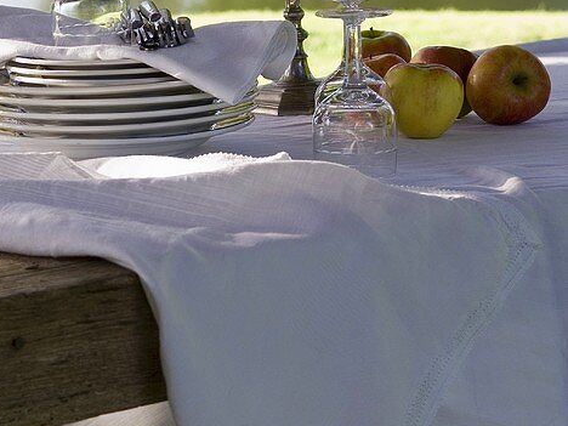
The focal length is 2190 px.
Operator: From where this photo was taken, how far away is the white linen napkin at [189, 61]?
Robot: 6.3 feet.
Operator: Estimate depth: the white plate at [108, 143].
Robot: Looks like 6.3 feet.
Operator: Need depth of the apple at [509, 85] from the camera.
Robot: Roughly 6.8 feet.
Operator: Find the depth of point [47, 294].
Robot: The camera is 5.1 feet from point [47, 294].
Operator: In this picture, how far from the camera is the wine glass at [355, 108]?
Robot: 6.1 feet, roughly.
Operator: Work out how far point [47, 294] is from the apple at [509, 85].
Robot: Just about 2.3 feet.
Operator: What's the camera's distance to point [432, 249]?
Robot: 5.5 feet from the camera.
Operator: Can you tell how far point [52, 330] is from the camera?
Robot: Roughly 5.1 feet from the viewpoint.
